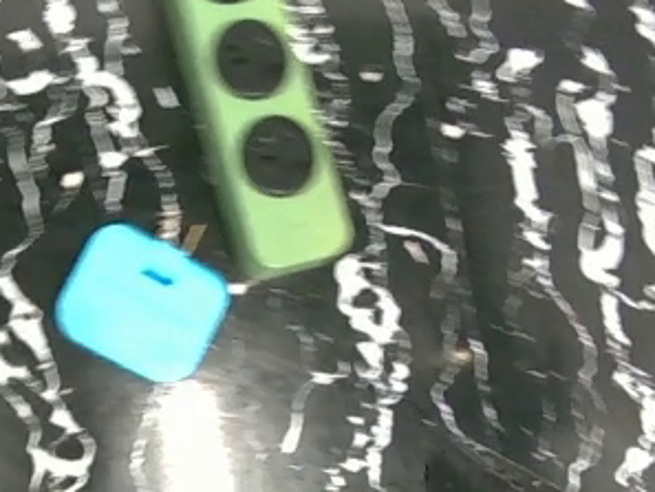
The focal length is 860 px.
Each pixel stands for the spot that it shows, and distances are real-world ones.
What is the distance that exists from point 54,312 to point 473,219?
0.209 metres

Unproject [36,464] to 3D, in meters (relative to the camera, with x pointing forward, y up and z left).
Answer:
(0.355, -0.095, 0.127)

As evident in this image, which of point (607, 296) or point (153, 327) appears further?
point (607, 296)

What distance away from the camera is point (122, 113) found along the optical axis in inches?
15.67

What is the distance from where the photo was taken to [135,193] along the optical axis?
393mm

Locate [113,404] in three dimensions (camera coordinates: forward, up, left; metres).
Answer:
(0.371, -0.071, 0.095)

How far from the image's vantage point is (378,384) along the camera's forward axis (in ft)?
1.353

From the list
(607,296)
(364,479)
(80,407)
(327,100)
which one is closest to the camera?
(80,407)

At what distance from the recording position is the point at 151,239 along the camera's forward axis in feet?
1.275

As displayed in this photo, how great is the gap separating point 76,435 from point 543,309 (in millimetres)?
238

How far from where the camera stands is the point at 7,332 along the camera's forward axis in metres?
0.362

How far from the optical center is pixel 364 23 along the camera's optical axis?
0.446 meters

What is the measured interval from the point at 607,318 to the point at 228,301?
7.71 inches

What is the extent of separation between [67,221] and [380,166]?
15.4cm

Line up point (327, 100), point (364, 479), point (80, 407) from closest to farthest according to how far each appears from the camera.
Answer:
point (80, 407), point (364, 479), point (327, 100)

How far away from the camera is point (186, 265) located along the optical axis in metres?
0.377

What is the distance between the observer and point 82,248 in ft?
1.247

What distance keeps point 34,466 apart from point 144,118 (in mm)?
167

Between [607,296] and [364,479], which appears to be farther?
[607,296]

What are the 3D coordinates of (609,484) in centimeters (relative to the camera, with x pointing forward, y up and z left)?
(44.1, -11.9, -13.9)

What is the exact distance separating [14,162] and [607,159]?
29.8 cm

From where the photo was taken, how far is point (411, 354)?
1.381 feet

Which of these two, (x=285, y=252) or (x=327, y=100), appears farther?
(x=327, y=100)
